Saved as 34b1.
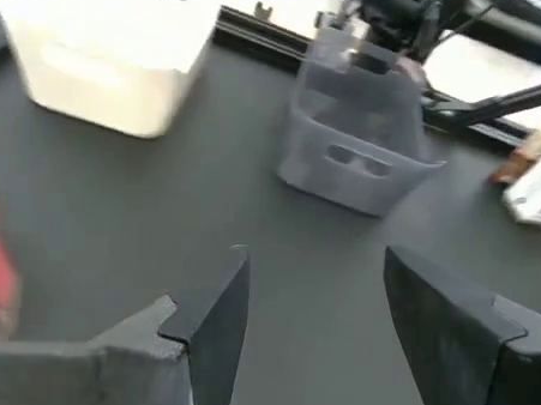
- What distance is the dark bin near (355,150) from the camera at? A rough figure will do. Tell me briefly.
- About 13 inches from the camera.
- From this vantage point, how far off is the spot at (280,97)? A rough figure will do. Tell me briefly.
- Depth: 19 inches.
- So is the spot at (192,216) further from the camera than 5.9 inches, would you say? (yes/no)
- Yes
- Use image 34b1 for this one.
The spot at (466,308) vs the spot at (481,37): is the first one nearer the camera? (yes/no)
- Yes
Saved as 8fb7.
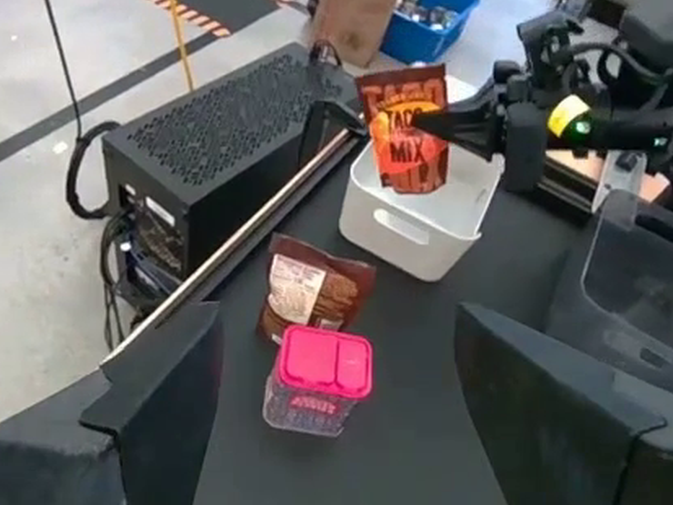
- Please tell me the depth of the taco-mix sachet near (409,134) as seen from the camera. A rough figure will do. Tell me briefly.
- I'd estimate 19 inches.
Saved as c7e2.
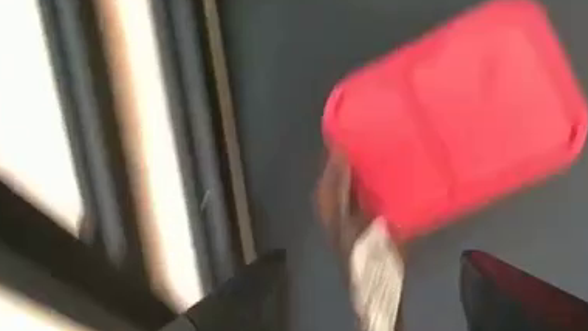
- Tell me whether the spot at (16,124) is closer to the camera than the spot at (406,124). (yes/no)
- No
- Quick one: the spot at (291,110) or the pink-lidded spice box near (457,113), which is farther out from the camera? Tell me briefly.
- The spot at (291,110) is deeper.
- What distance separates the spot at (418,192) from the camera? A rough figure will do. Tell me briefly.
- It's 6 inches away.
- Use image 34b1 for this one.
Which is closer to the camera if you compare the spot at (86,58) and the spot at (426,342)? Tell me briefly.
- Closer: the spot at (426,342)
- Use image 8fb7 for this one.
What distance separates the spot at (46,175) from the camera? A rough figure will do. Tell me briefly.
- Somewhere near 62 inches.
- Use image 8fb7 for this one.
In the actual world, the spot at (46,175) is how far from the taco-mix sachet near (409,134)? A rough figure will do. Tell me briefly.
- Around 58 inches, point to point.
